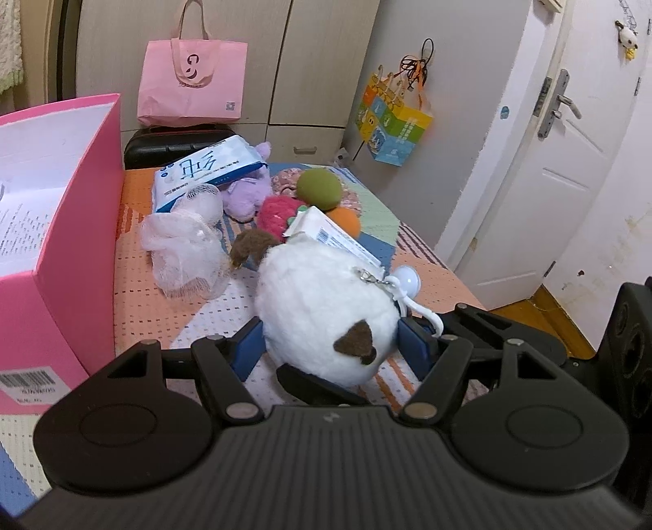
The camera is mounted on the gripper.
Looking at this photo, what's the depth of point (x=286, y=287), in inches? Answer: about 5.5 inches
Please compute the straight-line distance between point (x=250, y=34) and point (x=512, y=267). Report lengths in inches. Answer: about 51.4 inches
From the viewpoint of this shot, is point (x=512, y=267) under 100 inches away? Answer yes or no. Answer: yes
